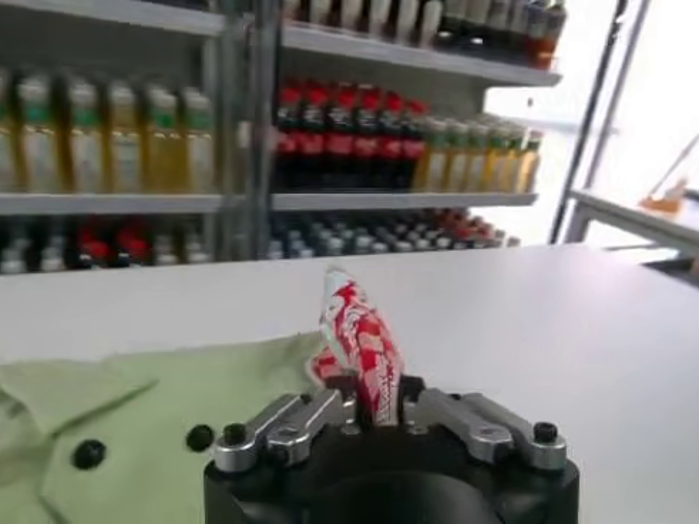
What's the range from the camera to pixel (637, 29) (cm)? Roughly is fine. Maybe 221 cm.
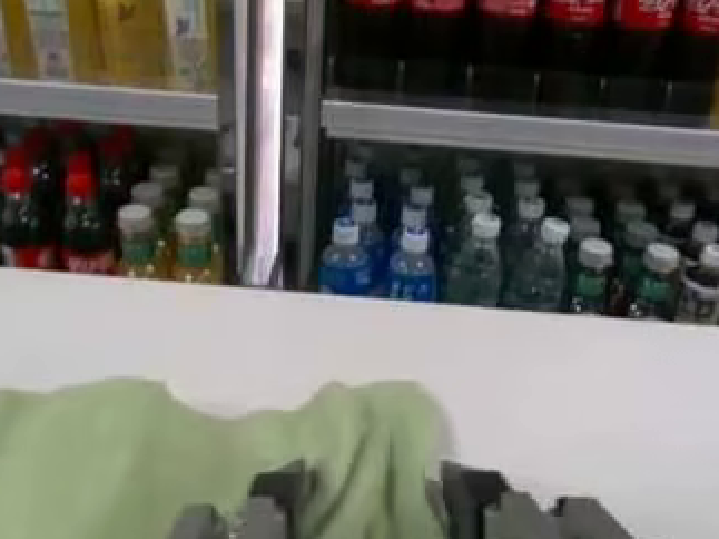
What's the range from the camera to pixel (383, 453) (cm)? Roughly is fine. Maybe 24 cm.
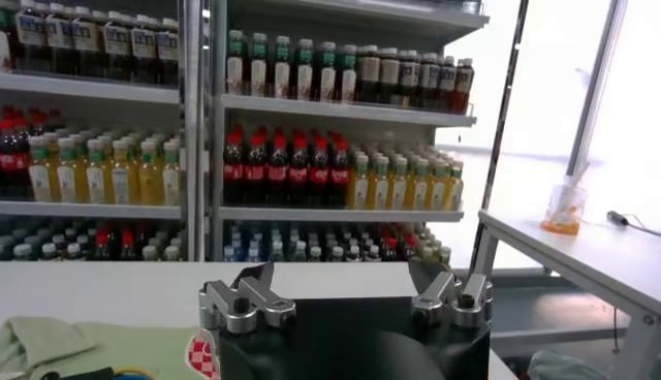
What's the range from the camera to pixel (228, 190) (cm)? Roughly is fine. Maybe 112 cm.
